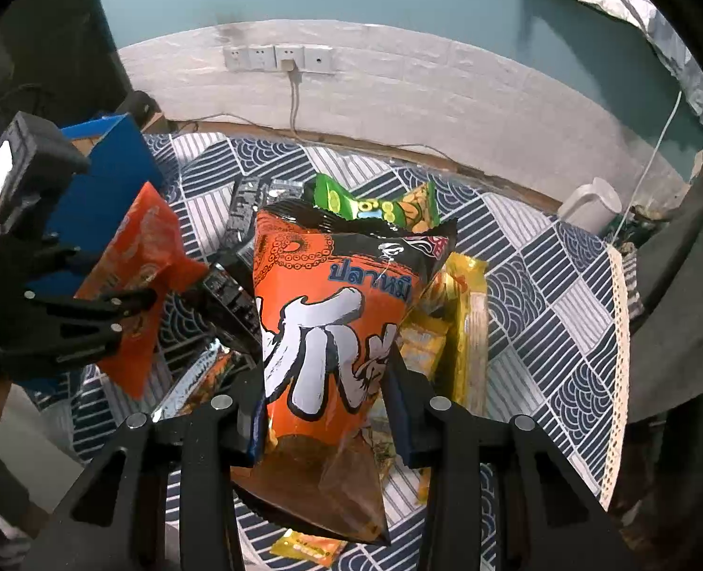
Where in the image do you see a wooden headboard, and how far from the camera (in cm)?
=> No wooden headboard in view, so I can't say.
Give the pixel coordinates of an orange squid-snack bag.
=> (334, 325)
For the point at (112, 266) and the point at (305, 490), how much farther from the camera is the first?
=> ~8.1 centimetres
